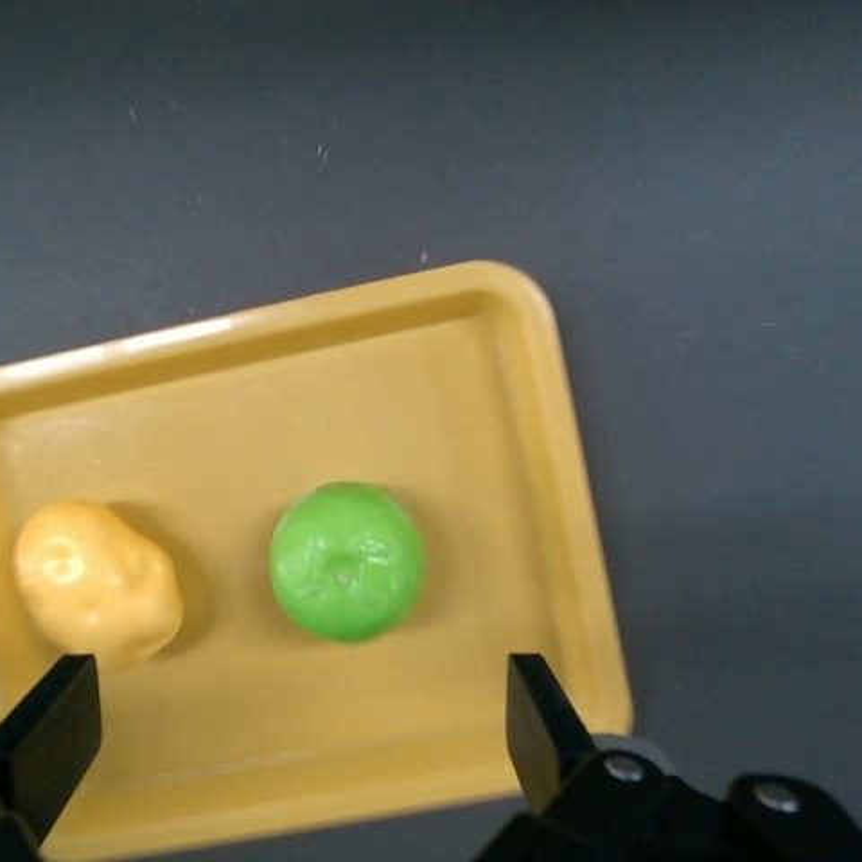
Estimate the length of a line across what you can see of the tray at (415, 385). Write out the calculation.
Real span ≈ 25.5 cm
Edge pixels: (221, 319), (328, 822)
Span in the image = √((328 − 221)² + (822 − 319)²) = 514 px
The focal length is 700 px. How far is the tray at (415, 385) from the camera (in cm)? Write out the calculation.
Distance = focal length × real span / span in the image = 700 × 25.5 / 514 = 34.7 cm
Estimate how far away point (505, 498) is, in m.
0.36
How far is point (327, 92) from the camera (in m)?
0.36
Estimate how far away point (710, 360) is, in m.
0.36
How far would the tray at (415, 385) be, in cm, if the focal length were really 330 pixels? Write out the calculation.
Distance = focal length × real span / span in the image = 330 × 25.5 / 514 = 16.4 cm
